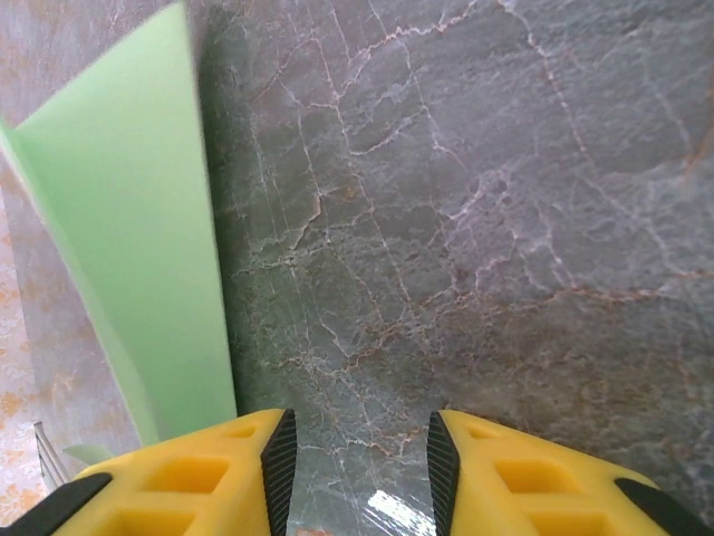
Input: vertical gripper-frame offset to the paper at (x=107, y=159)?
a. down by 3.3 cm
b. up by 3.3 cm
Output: b.
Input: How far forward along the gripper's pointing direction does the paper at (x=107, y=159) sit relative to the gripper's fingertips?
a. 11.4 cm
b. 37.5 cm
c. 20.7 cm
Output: a.
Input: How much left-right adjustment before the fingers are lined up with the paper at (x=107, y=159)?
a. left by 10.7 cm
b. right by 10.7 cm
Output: a.
